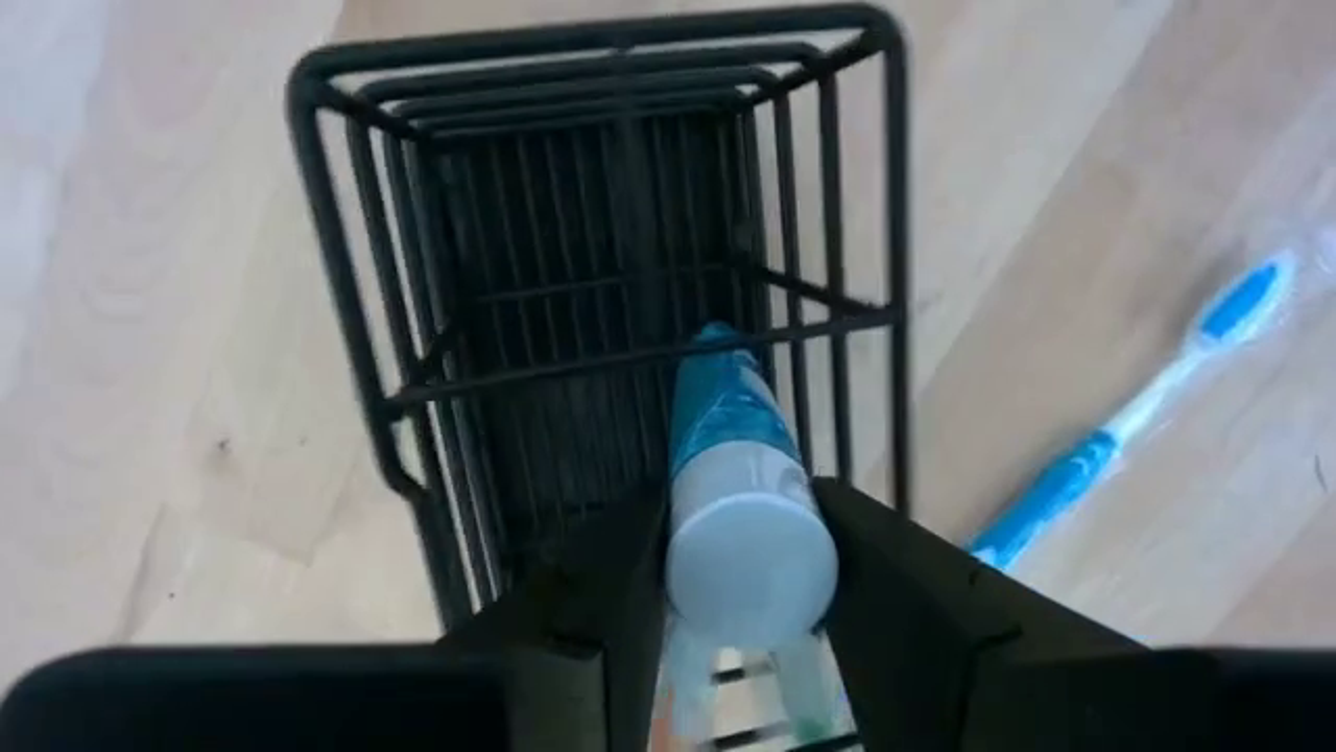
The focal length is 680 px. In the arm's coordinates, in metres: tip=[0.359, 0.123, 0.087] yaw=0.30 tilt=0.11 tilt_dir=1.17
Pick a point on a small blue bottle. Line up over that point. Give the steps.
Small blue bottle: pixel (735, 491)
Where the gripper would land: (736, 500)
Gap right in the picture: about -0.004 m
Gap up in the picture: about 0.012 m
Picture right, in the arm's axes = (cos(yaw), sin(yaw)) = (cos(0.30), sin(0.30)) = (0.955, 0.296)
Picture up, in the arm's axes = (-sin(yaw), cos(yaw)) = (-0.296, 0.955)
Move = gap right * picture right + gap up * picture up = -0.004 * (0.955, 0.296) + 0.012 * (-0.296, 0.955) = (-0.007, 0.010) m
New position = tip + move = (0.359, 0.123) + (-0.007, 0.010) = (0.352, 0.133) m
Length of the move = sqrt((-0.007)^2 + 0.010^2) = 0.012 m
Lined up before moving (within 0.02 m)? 0.012 < 0.02, so yes
